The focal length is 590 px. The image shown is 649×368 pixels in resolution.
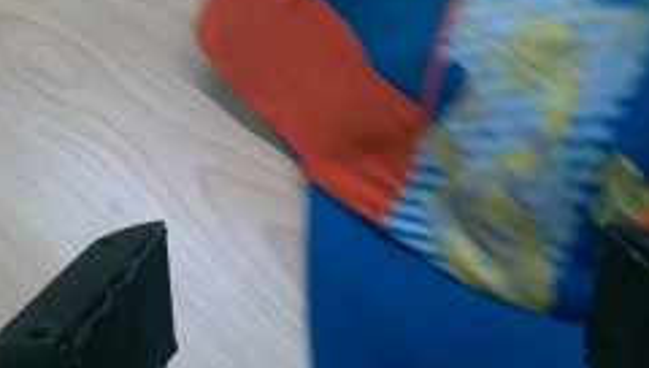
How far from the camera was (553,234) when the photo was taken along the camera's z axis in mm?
117

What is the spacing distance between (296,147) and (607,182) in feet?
0.298

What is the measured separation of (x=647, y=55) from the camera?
0.105 meters

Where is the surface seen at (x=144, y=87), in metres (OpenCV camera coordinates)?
(-0.058, -0.031, 0.192)

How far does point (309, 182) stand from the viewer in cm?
16.9

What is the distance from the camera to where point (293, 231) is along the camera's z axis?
0.168 m

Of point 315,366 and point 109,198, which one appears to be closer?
point 315,366

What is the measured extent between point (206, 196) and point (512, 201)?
90 millimetres

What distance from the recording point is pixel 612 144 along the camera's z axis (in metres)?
0.106

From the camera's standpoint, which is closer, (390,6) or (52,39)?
(390,6)

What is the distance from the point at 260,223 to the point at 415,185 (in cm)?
5.0

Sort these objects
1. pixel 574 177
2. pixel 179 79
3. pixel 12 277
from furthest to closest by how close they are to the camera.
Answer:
pixel 179 79
pixel 12 277
pixel 574 177

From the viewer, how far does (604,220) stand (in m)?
0.110

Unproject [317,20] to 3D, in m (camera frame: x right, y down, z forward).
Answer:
(-0.002, -0.045, 0.165)

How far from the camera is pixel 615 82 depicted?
0.108 m

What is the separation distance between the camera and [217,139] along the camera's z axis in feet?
0.601

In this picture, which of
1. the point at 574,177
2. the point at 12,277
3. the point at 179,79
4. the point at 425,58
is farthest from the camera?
the point at 179,79

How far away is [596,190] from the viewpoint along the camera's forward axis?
0.109 metres

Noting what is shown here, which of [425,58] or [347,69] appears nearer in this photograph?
[425,58]

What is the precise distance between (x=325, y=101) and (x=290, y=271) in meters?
0.048

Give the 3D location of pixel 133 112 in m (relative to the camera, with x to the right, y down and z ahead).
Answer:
(-0.060, -0.022, 0.187)

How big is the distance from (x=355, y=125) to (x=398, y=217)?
0.090 feet

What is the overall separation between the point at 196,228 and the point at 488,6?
9.6cm
